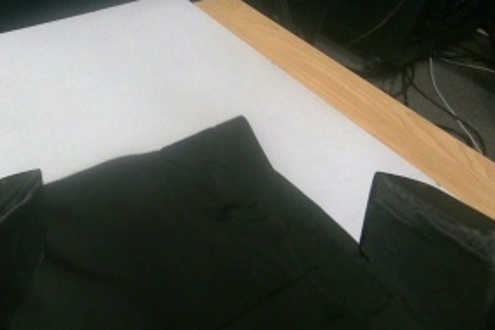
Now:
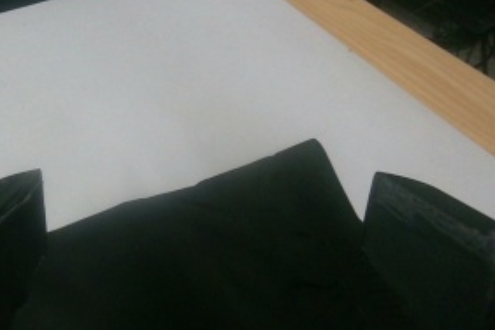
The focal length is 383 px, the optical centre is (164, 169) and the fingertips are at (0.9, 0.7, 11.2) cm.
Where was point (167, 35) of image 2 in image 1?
[135, 51]
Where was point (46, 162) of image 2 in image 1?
[46, 138]
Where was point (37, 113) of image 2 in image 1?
[37, 105]
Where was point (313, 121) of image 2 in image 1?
[244, 110]
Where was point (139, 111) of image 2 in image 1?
[115, 103]
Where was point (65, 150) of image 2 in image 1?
[61, 130]
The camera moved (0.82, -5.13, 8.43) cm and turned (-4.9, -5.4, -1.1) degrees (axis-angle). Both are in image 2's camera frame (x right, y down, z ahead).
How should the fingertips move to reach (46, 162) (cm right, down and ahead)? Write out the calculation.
In image 1: (46, 138)
Lens distortion: small
Corrected for the turn = (46, 138) rotated by (4.9, 5.4, 1.1) degrees = (84, 104)
Disparity in y = 104 - 162 = -58 px
Pixels from centre = 104 - 169 = -65 px
Depth = (focal length × move down - pixels from centre × move ahead) / disparity = (383 × (-5.13) - (-65) × 8.43) / (-58) = (-1964.79 - (-547.95)) / (-58) = -1416.84 / (-58) = 24.4 cm
Right of the camera = (x - centre x) × depth / focal length = (46 - 164) × 24.4 / 383 = -7.5 cm
Down from the camera = (y - centre y) × depth / focal length = (162 - 169) × 24.4 / 383 = -0.4 cm
From the fingertips = (right, down, depth) - fingertips = (-7.5, -0.4, 24.4) - (0.9, 0.7, 11.2) = (-8.4, -1.1, 13.2) cm
Is that point where the fingertips would close? no
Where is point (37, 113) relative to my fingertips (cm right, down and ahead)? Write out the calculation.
In image 1: (37, 105)
Lens distortion: small
Corrected for the turn = (37, 105) rotated by (4.9, 5.4, 1.1) degrees = (76, 71)
Disparity in y = 71 - 113 = -42 px
Pixels from centre = 71 - 169 = -98 px
Depth = (focal length × move down - pixels from centre × move ahead) / disparity = (383 × (-5.13) - (-98) × 8.43) / (-42) = (-1964.79 - (-826.14)) / (-42) = -1138.65 / (-42) = 27.1 cm
Right of the camera = (x - centre x) × depth / focal length = (37 - 164) × 27.1 / 383 = -9.0 cm
Down from the camera = (y - centre y) × depth / focal length = (113 - 169) × 27.1 / 383 = -4.0 cm
From the fingertips = (right, down, depth) - fingertips = (-9.0, -4.0, 27.1) - (0.9, 0.7, 11.2) = (-9.9, -4.7, 15.9) cm
Is that point where the fingertips would close? no
